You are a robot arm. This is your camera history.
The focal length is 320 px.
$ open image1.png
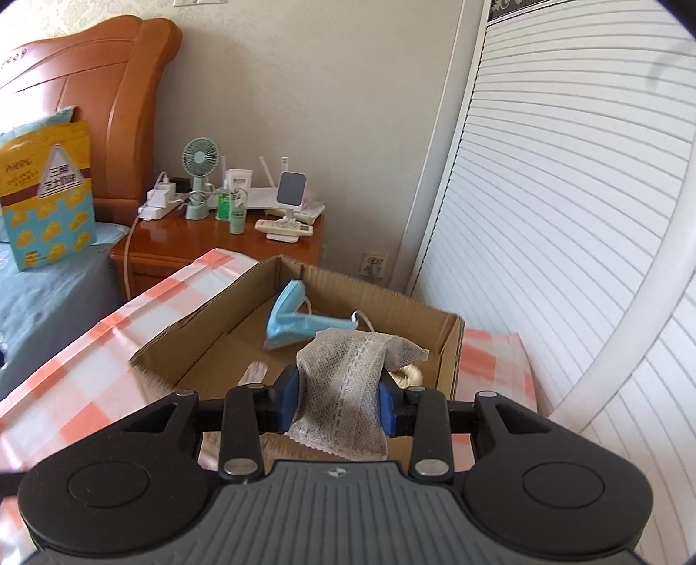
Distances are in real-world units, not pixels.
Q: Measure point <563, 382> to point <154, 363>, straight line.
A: 49.0 cm
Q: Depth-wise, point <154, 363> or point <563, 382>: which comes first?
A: point <154, 363>
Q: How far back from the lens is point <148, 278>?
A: 63.0 cm
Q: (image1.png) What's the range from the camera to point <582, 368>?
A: 32.4 cm
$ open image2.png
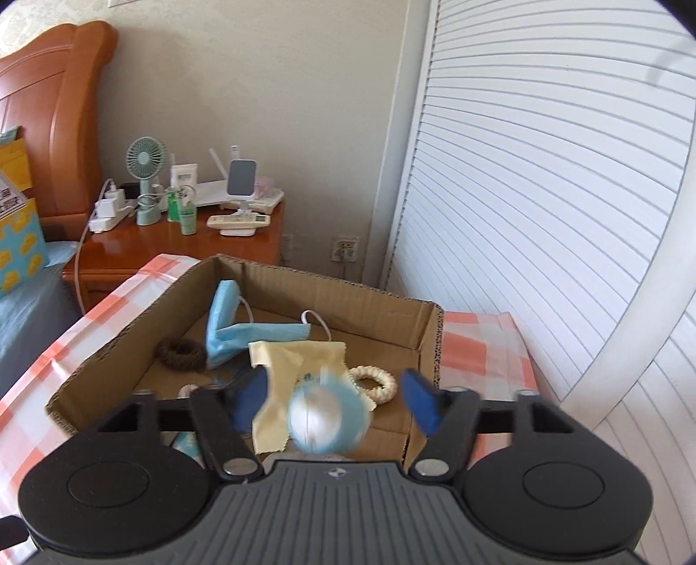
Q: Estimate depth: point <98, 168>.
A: 64.8 cm
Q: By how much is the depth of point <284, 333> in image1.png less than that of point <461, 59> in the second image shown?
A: 17.1 cm
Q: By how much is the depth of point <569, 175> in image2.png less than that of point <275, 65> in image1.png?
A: 43.7 cm
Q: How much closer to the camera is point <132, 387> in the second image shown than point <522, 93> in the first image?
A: 23.4 cm
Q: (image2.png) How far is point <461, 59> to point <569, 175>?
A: 40.6 cm
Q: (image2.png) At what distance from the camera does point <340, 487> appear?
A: 4.9 cm
